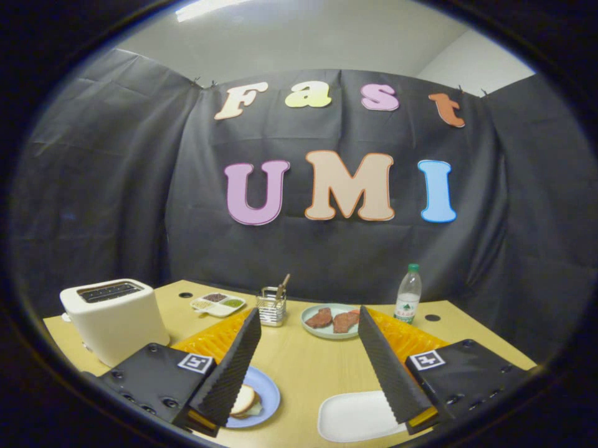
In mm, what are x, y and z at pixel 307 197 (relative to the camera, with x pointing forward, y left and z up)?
(867, -35, 130)

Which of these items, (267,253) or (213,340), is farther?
(267,253)

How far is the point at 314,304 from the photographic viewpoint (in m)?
0.708

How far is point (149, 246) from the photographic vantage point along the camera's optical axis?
2.722 ft

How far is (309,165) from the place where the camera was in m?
0.870

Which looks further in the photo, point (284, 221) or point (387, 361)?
point (284, 221)

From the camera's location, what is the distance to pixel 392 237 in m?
0.785

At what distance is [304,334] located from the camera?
48.6cm

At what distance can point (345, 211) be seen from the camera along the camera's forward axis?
0.829 metres

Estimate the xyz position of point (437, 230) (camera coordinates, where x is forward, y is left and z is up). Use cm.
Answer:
(73.1, -59.0, -2.6)

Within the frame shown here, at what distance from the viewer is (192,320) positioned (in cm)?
50.0

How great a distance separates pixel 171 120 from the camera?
0.856m

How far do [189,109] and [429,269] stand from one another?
5.440 feet

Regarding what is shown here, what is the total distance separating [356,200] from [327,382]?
0.741m

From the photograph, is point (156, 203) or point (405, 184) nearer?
point (405, 184)

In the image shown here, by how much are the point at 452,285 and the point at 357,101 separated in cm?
112.7

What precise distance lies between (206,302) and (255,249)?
36.0cm
